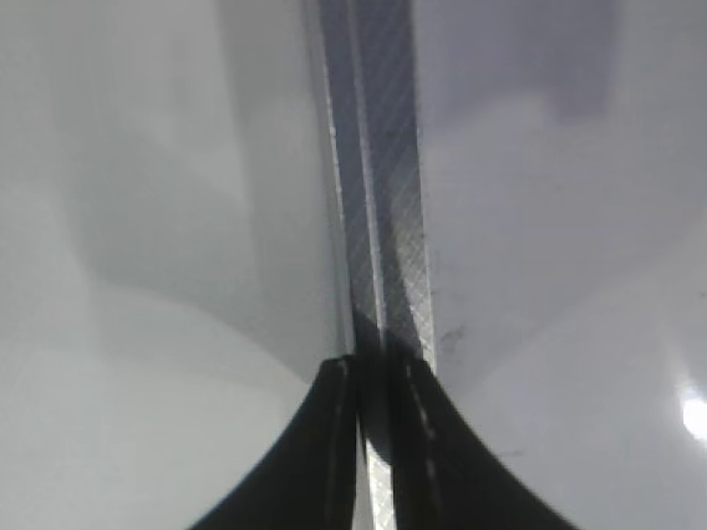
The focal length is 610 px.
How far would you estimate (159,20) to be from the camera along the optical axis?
104 mm

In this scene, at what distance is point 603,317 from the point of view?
12.6cm

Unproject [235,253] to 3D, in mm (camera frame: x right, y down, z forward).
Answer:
(-23, -2, 121)

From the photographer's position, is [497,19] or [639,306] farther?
[639,306]

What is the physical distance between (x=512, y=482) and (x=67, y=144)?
9.1cm

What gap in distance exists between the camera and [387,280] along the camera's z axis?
11.4 cm

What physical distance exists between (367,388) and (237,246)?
3.8 centimetres

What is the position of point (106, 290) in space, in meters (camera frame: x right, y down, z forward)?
(-0.048, 0.005, 0.120)

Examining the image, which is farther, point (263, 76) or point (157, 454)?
point (157, 454)

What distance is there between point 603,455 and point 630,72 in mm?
83

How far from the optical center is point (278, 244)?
0.397 ft

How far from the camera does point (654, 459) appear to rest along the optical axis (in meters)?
0.142

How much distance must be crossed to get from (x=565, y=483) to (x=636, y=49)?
96mm

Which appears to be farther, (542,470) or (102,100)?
(542,470)

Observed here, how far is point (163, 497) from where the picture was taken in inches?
5.46

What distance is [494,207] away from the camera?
0.373 feet

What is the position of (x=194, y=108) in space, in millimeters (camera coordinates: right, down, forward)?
(-29, -28, 110)

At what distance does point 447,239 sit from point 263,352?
4.6 cm

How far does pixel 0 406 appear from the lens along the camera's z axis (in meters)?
0.125

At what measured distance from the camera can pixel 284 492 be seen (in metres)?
0.076

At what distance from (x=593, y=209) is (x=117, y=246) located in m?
0.091
